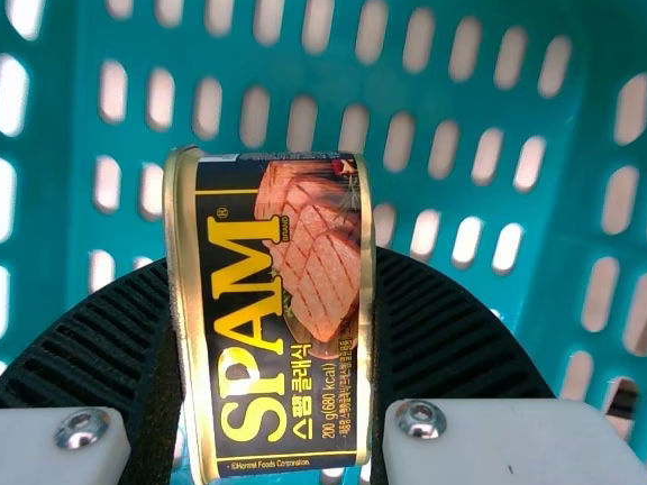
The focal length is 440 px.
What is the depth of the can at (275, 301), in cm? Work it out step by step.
Real span ~ 7.9 cm
Edges: (262, 154), (290, 470)
Span in the image = sqrt((290 - 262)**2 + (470 - 154)**2) = 317 px
Distance from the camera = focal length * real span / span in the image = 440 * 7.9 / 317 = 11.0 cm
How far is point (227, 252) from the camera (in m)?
0.100
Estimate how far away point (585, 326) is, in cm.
16.0
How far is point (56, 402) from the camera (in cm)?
7.8
